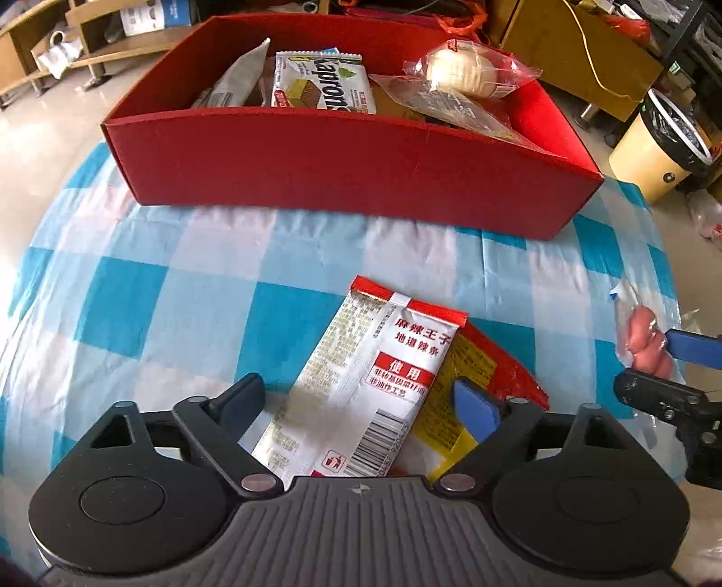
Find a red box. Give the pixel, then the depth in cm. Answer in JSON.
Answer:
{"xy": [343, 167], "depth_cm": 16.0}

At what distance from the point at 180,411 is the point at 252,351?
74mm

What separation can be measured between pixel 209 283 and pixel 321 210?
0.08 meters

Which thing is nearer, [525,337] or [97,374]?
[97,374]

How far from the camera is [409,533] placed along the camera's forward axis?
4.8 cm

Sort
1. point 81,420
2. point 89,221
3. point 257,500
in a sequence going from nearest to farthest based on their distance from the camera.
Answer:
point 257,500
point 81,420
point 89,221

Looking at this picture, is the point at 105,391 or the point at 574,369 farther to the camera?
the point at 574,369

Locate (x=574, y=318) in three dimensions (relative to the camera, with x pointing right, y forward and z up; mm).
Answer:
(144, 195, -9)

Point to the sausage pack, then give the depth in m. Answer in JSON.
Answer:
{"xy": [641, 339], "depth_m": 0.131}

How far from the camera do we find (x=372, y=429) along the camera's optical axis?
137mm

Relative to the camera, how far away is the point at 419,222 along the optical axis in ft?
0.66

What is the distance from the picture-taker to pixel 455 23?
538 millimetres

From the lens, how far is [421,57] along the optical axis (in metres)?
0.24

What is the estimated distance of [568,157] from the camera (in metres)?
0.18

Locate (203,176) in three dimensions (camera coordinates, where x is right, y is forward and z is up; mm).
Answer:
(-86, 161, 70)

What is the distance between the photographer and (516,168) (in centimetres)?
15.2

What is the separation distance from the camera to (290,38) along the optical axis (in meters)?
0.22

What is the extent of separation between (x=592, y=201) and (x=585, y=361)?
162mm

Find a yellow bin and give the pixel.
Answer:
(654, 149)

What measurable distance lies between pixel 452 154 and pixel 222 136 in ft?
0.37
